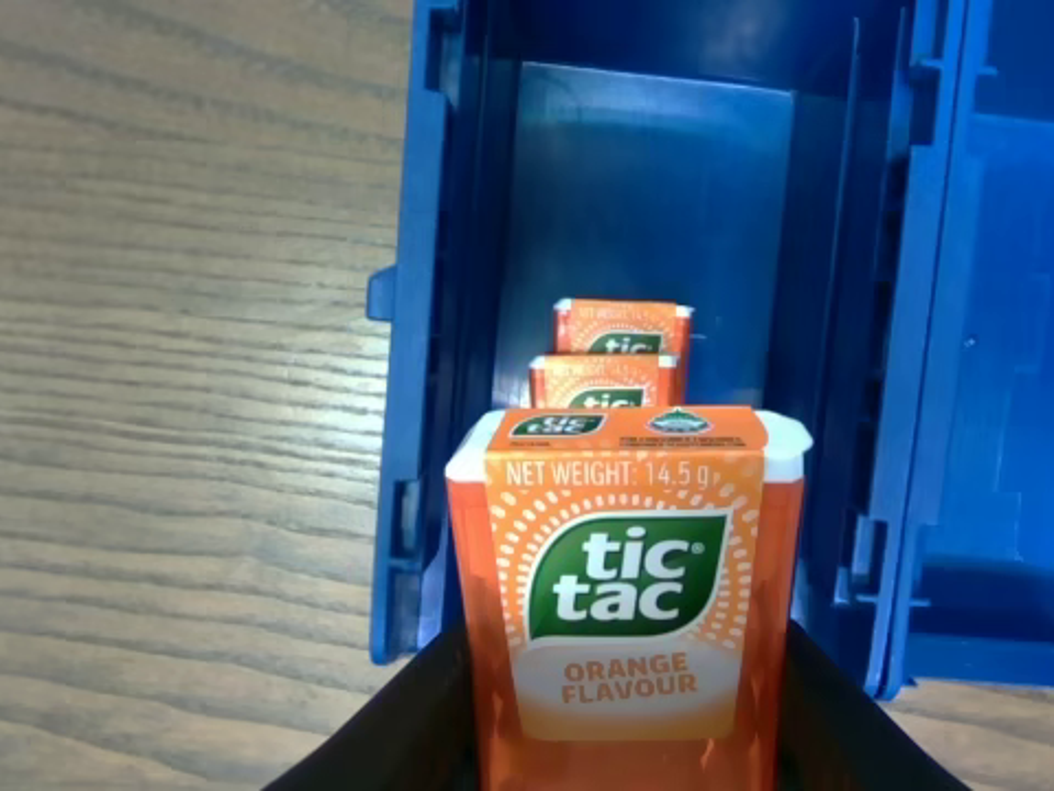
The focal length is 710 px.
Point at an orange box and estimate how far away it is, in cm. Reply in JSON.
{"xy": [624, 506], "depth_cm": 7.3}
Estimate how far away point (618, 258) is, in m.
0.207
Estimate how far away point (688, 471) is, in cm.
7.2
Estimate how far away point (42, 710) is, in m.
0.213
